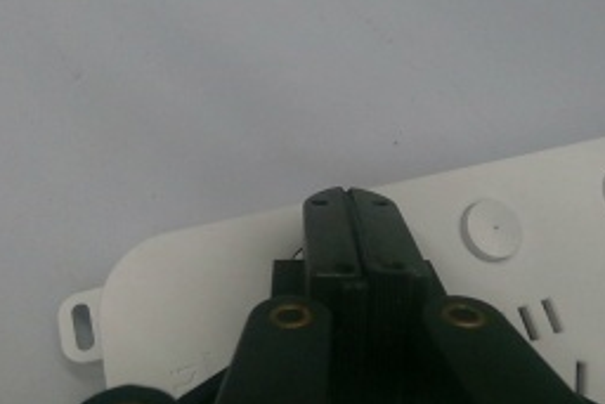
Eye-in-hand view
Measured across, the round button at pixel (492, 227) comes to 1.5 cm.
